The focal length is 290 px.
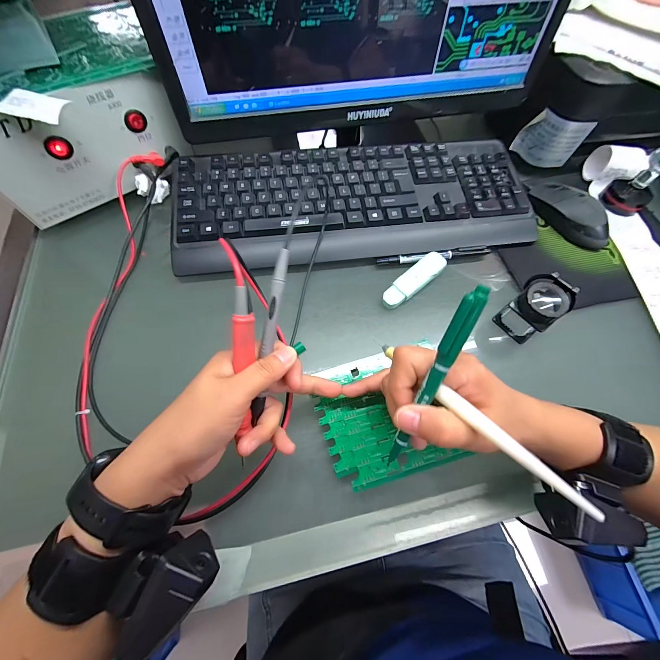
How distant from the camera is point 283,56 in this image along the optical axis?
21.16 inches

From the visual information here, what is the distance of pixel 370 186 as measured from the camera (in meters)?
0.358

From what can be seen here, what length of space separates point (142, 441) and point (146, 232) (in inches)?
11.05

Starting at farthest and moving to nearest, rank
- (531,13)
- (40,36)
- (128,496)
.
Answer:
(531,13) → (40,36) → (128,496)

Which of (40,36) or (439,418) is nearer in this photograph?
(439,418)

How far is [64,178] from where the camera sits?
0.318 metres

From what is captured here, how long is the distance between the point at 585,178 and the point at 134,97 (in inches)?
23.68

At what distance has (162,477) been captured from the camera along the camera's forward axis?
6.83 inches

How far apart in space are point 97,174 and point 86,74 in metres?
0.093

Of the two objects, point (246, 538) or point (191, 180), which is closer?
point (246, 538)

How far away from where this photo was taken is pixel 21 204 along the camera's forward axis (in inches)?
12.24

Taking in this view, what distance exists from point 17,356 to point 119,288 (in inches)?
4.51

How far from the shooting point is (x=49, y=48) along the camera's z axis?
271mm

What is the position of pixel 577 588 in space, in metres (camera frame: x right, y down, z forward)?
(0.695, 0.726, 0.815)

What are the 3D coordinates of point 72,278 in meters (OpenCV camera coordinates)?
(-0.326, -0.065, 0.367)

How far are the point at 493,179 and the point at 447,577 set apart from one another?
0.530 m

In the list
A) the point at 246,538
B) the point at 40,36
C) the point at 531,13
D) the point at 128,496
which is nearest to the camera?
the point at 128,496

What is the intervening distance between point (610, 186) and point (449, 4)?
32.0cm

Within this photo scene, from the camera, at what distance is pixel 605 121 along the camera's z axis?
0.381m

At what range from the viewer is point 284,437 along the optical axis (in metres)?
0.224

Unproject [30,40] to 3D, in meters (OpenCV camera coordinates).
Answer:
(-0.267, -0.258, 0.259)

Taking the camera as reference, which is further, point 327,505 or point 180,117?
point 180,117

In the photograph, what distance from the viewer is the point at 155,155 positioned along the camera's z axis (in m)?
0.354
